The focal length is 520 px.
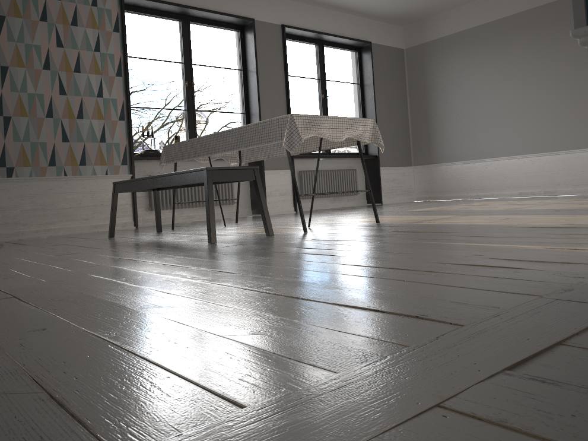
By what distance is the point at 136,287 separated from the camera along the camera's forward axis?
1666mm

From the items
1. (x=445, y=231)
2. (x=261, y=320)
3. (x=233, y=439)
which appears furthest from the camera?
(x=445, y=231)

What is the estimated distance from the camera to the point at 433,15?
830cm

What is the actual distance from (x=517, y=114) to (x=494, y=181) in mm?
1031

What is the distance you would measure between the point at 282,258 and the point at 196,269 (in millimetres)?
357

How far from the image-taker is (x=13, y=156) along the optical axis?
506 centimetres

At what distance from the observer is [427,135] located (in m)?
8.68

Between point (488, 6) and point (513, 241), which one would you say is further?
point (488, 6)

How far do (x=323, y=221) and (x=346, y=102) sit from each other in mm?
48676

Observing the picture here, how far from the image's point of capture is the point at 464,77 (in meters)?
8.04

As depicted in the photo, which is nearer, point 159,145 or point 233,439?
point 233,439

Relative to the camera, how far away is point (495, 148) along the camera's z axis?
7778 millimetres

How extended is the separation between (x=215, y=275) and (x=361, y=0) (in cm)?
668

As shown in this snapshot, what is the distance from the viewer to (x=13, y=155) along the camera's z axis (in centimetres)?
506

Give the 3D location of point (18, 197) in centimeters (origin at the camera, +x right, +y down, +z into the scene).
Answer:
(-268, -23, 509)

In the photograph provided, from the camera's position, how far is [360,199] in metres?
8.55

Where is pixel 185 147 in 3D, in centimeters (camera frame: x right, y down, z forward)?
(-94, -63, 451)

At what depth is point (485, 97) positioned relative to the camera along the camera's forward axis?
25.6 ft

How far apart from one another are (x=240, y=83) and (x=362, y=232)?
4478 mm

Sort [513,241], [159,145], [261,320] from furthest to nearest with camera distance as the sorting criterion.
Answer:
1. [159,145]
2. [513,241]
3. [261,320]

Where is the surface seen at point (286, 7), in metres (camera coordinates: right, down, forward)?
(-0.10, -3.00, 7.22)

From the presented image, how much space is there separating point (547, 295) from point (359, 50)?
7.88 meters
